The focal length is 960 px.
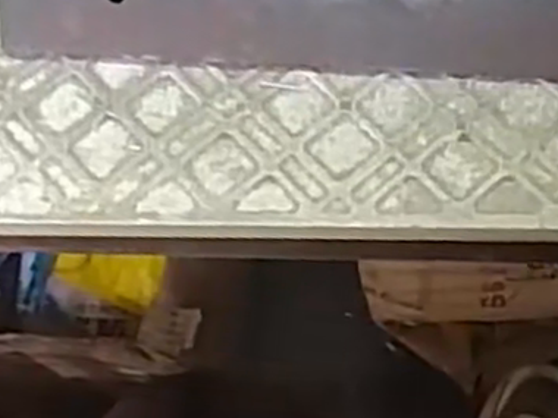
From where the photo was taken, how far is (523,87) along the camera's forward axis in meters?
0.29

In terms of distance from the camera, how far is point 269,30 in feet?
1.00

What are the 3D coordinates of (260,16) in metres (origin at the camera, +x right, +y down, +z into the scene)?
(-0.004, -0.059, 0.304)

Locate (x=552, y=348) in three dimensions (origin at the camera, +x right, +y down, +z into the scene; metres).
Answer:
(0.293, 0.151, 0.998)

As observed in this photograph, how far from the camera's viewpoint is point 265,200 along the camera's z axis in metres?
0.29

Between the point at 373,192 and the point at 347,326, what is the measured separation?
857 millimetres

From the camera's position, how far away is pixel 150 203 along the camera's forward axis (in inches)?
11.78

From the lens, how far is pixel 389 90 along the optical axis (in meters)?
0.30

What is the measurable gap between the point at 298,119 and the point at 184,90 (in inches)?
1.49

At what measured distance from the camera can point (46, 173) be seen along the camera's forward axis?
31.0 cm

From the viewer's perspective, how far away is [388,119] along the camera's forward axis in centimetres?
29.5

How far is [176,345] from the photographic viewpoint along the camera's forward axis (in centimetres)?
89.1

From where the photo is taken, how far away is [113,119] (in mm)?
314

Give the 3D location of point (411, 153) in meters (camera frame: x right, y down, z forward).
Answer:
(0.040, -0.017, 0.289)
